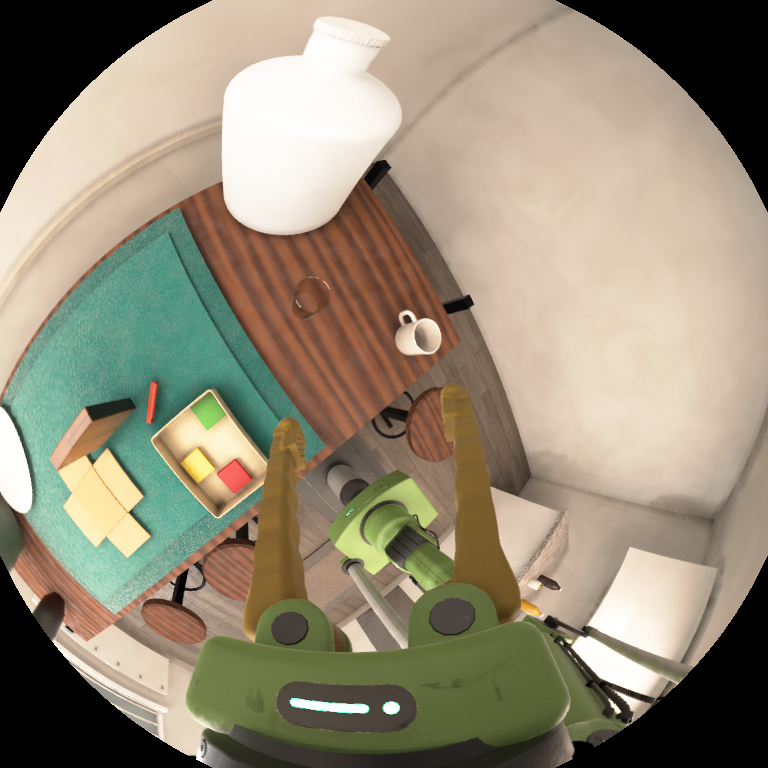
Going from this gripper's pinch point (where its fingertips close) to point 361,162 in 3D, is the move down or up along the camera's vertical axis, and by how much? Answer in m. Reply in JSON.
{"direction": "up", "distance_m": 0.430}

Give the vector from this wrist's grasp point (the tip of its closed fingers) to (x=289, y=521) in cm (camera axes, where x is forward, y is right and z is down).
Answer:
(-9.4, -2.5, 2.7)

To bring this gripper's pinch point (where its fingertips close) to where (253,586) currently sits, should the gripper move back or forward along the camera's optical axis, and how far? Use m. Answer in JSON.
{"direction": "back", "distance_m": 0.125}

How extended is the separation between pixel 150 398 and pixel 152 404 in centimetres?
2.2

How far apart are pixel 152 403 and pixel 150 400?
0.77 inches

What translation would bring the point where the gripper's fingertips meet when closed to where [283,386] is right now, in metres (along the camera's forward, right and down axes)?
(0.373, -0.219, -0.017)

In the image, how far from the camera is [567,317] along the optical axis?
4.730 feet

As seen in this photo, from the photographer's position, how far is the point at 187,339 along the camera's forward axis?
0.417 metres

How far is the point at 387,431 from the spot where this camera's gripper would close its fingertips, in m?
1.641

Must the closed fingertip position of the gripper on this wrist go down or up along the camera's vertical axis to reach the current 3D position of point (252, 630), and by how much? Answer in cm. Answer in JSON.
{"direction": "down", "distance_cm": 3.6}

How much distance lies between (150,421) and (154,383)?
0.277 ft

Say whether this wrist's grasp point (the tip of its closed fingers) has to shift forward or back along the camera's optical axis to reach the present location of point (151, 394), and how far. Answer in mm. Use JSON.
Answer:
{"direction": "forward", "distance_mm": 198}

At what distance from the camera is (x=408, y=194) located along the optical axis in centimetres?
175.5

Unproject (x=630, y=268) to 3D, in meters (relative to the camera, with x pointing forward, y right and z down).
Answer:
(0.864, 1.444, -0.677)

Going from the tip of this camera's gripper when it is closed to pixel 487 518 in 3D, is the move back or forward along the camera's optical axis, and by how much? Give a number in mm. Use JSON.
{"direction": "back", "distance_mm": 112}

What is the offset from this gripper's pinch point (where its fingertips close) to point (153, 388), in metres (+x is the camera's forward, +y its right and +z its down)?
(0.190, -0.456, -0.014)

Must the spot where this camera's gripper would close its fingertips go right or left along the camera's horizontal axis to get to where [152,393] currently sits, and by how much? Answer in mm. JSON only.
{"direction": "left", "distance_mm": 460}

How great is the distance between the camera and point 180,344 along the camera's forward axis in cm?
41.0

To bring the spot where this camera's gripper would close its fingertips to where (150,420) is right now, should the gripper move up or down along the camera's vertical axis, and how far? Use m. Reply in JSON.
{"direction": "down", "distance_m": 0.054}

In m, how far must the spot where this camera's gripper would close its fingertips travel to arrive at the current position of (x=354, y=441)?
1.381
